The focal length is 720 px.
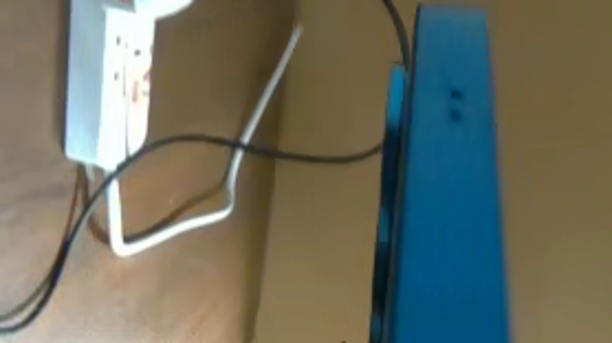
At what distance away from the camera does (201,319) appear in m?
0.780

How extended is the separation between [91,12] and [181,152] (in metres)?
0.213

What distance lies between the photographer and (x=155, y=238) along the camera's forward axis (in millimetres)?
619

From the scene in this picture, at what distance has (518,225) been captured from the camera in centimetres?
78.5

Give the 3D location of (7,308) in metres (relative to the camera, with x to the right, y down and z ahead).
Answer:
(-0.176, 0.082, 0.462)

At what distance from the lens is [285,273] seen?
3.078ft

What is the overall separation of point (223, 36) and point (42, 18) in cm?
24.6

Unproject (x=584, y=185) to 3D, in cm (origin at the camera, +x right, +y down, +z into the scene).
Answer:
(30.2, 1.6, 74.4)

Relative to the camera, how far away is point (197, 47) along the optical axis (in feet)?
2.012

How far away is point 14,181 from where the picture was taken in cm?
43.7

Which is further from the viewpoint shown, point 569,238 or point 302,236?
point 302,236

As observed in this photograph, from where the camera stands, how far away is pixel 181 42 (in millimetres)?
585

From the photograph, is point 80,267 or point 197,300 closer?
point 80,267

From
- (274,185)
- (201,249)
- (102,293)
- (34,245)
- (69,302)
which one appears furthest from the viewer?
(274,185)

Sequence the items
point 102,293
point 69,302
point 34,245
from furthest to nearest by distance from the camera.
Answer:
point 102,293
point 69,302
point 34,245

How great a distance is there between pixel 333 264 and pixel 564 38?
1.307ft

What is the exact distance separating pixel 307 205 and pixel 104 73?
476 mm

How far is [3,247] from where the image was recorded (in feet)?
1.449

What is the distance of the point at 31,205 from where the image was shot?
1.502ft

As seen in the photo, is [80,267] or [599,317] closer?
[80,267]

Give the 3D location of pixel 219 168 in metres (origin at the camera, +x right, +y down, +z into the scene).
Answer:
(-0.082, -0.004, 0.726)

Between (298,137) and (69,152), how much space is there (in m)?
0.422

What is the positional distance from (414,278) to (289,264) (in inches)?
33.96
